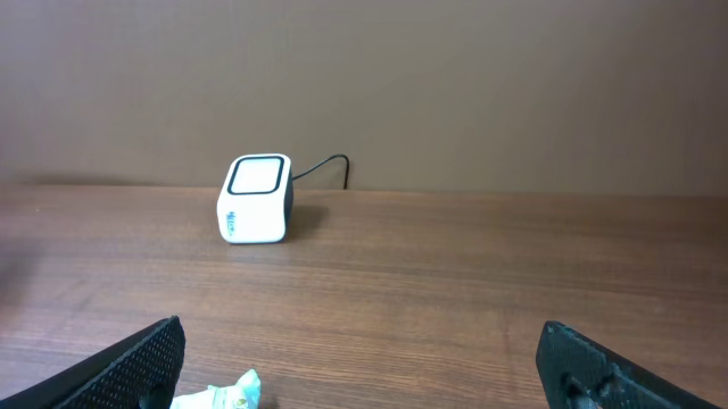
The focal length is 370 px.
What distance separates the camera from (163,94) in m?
0.626

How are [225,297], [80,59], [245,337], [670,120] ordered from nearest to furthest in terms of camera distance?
[245,337] → [225,297] → [670,120] → [80,59]

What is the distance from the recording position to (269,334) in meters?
0.346

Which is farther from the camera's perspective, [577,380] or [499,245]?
[499,245]

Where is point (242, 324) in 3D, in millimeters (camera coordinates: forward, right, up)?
(358, -115, -118)

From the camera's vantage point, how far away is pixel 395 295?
0.386m

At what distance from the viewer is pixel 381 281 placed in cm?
40.9

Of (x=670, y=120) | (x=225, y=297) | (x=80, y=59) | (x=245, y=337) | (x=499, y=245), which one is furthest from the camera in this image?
(x=80, y=59)

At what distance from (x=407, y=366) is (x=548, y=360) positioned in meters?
0.236

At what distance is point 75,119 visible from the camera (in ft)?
2.219

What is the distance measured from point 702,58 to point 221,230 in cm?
67.1

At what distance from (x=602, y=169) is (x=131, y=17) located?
2.539ft

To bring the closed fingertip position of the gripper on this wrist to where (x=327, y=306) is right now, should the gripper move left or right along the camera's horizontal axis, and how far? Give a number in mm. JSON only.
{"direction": "left", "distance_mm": 34}

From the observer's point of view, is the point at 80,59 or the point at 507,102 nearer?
the point at 507,102

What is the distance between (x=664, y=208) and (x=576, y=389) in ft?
1.946

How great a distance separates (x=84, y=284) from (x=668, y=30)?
2.592 ft

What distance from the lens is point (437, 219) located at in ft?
1.740

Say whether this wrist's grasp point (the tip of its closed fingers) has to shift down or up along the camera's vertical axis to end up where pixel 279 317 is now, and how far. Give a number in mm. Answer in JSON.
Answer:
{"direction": "down", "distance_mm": 79}

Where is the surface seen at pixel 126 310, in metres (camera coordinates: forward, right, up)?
(0.384, -0.246, -0.113)

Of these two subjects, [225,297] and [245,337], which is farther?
[225,297]

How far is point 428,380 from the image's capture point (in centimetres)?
29.3

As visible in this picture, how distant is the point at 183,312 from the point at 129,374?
343 mm

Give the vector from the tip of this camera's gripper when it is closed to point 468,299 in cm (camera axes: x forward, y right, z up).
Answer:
(28.0, 10.9, -6.3)

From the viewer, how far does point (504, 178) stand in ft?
1.960

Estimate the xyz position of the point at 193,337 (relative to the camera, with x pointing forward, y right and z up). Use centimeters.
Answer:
(34.6, -15.7, -12.7)

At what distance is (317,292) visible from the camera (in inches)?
15.67

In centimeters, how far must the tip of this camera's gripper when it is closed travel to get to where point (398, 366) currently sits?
23.5
